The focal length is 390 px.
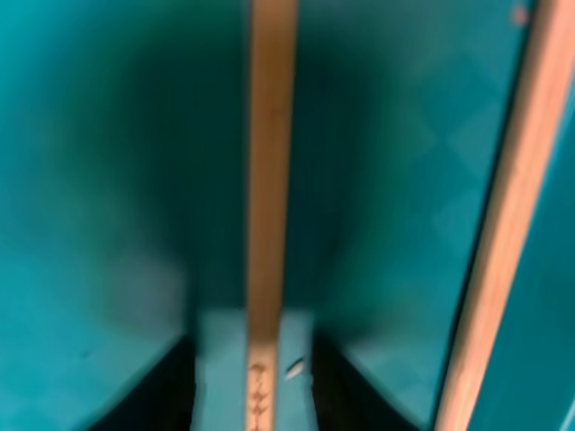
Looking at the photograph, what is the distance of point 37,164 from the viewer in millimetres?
75

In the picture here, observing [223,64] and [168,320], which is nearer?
[223,64]

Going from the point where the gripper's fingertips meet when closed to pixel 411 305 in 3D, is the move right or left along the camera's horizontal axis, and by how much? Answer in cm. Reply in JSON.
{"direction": "right", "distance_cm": 3.8}

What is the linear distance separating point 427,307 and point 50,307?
9.0 centimetres

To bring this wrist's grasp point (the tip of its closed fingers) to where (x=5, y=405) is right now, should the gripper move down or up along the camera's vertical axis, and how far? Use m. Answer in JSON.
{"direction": "down", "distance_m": 0.018}

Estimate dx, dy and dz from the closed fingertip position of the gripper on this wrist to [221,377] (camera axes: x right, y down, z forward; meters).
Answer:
(-0.008, 0.007, 0.004)

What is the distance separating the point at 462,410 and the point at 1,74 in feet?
0.439

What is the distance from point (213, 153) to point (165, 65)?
19mm

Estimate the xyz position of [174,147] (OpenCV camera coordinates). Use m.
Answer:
(-0.023, -0.013, 0.076)

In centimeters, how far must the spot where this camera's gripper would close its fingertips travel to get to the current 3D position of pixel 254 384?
1.0

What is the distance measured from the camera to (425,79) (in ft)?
0.246

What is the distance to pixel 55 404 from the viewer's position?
0.329ft

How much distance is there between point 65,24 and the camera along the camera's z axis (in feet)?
0.217

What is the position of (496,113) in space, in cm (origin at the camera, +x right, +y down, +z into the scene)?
(4.0, -2.0, 7.8)

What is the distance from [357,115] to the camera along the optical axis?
76mm

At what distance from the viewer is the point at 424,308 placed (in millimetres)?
95

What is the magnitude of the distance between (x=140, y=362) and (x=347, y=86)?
0.268 feet

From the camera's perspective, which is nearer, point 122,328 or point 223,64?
point 223,64

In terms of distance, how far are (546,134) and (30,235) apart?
10.9 cm

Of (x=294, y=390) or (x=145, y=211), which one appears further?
(x=294, y=390)

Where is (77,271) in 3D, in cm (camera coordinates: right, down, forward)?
(-4.8, 1.3, 8.5)

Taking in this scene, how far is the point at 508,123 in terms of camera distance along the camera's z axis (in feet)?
0.261

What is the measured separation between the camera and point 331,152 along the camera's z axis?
7.9cm

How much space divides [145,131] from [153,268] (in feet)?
0.102

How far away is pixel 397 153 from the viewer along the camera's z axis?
8.0cm
